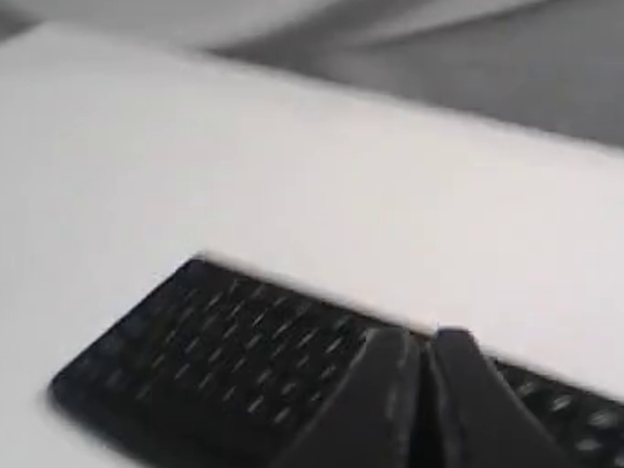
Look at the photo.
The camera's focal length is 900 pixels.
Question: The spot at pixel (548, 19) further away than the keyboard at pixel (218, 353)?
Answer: Yes

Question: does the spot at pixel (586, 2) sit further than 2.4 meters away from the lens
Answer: No

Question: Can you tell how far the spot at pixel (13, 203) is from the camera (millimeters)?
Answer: Looks like 792 millimeters.

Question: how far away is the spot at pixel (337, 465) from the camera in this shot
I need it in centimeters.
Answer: That's 8.1 centimeters.

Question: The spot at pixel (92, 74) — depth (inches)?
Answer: The depth is 39.6 inches.

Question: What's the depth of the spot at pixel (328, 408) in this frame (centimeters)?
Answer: Estimated at 9.3 centimeters.

